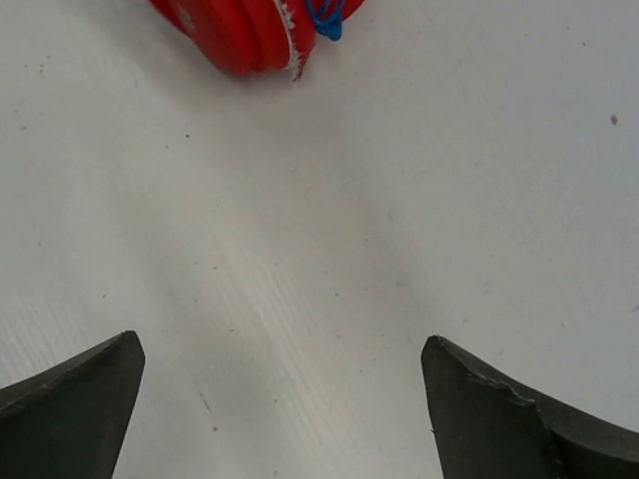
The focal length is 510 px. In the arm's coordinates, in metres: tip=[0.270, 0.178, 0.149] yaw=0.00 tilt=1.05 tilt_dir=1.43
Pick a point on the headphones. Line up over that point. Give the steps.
Headphones: at (254, 21)
Going straight down, the gripper lands at: (232, 357)
Error right in the image ≈ -0.002 m
Error up in the image ≈ 0.154 m
Image right, in the arm's axes = (cos(yaw), sin(yaw)) = (cos(0.00), sin(0.00)) = (1.000, 0.000)
Image up, in the arm's axes = (-sin(yaw), cos(yaw)) = (0.000, 1.000)
Move = error right × image right + error up × image up = -0.002 × (1.000, 0.000) + 0.154 × (0.000, 1.000) = (-0.002, 0.154) m
Target = tip + move = (0.270, 0.178) + (-0.002, 0.154) = (0.268, 0.332) m
Length of the move = √((-0.002)² + 0.154²) = 0.154 m
Lined up already (within 0.02 m)? 0.154 ≥ 0.02, so no
